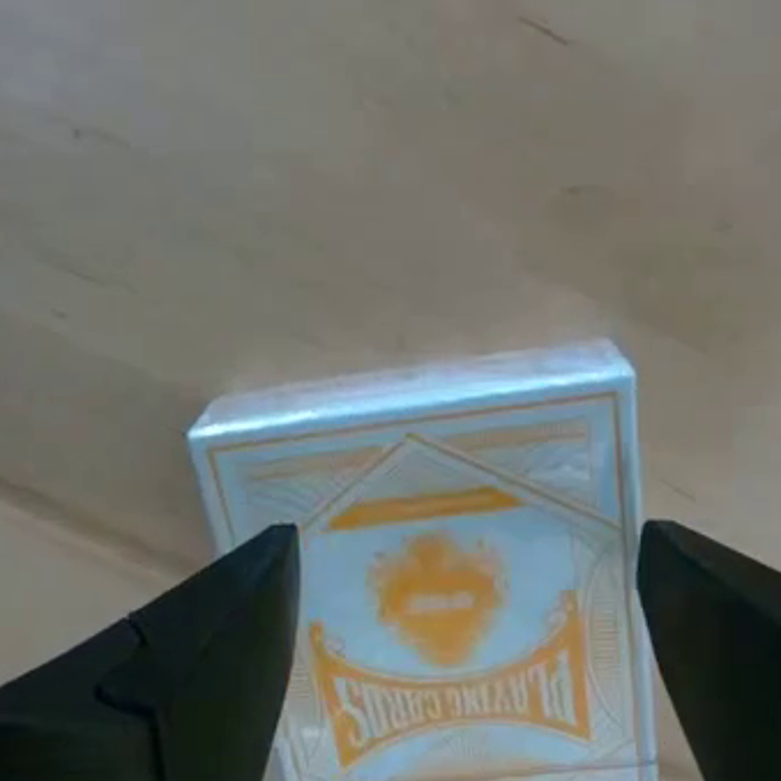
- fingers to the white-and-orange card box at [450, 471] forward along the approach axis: 6 mm
